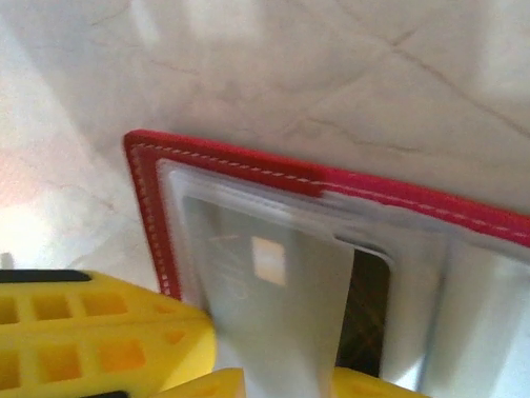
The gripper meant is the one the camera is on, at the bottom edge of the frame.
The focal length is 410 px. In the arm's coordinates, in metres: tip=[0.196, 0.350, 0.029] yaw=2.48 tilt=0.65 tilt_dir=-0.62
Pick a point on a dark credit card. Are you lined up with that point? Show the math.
Dark credit card: pixel (366, 306)
Going straight down, the gripper lands at: (305, 365)
Error right in the image ≈ 0.014 m
Error up in the image ≈ 0.023 m
Image right, in the arm's axes = (cos(yaw), sin(yaw)) = (cos(2.48), sin(2.48)) = (-0.789, 0.614)
Image up, in the arm's axes = (-sin(yaw), cos(yaw)) = (-0.614, -0.789)
Move = error right · image right + error up · image up = 0.014 · (-0.789, 0.614) + 0.023 · (-0.614, -0.789) = (-0.025, -0.010) m
New position = tip + move = (0.196, 0.350) + (-0.025, -0.010) = (0.171, 0.340) m
Length of the move = √((-0.025)² + (-0.010)²) = 0.027 m
Lined up (within 0.02 m)? 0.027 ≥ 0.02, so no
